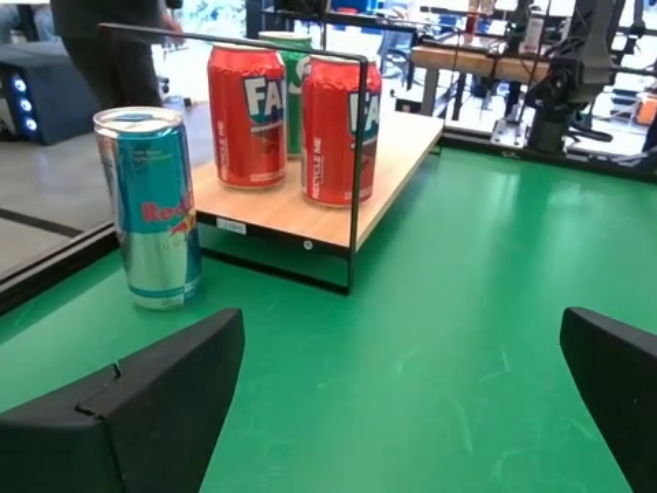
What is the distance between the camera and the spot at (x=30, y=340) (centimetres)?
The spot at (x=30, y=340) sits about 31 cm away.
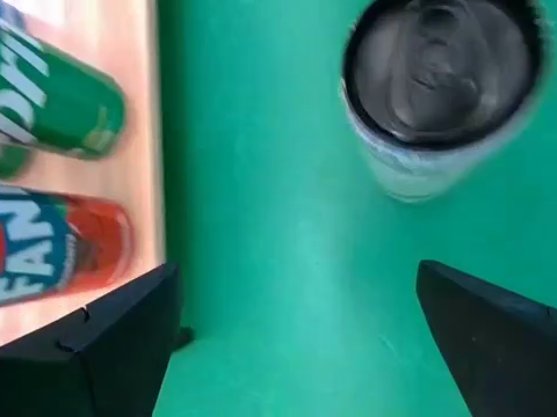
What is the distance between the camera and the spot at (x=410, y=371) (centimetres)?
The spot at (x=410, y=371) sits about 25 cm away.
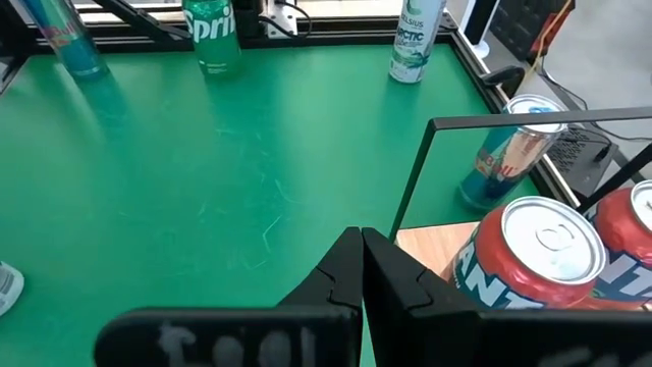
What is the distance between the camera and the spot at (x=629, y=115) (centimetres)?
The spot at (x=629, y=115) sits about 23 cm away.
